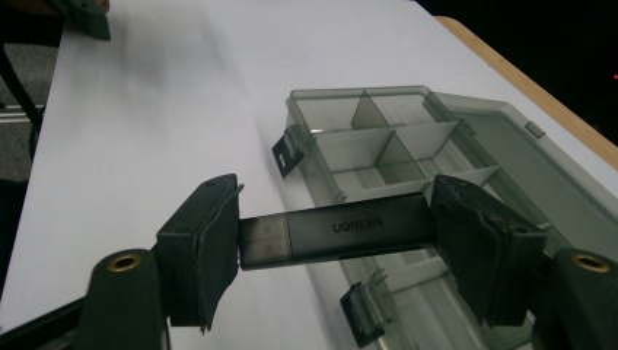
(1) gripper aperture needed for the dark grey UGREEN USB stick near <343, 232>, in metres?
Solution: About 0.014 metres
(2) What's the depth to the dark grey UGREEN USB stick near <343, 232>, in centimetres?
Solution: About 8.5 centimetres
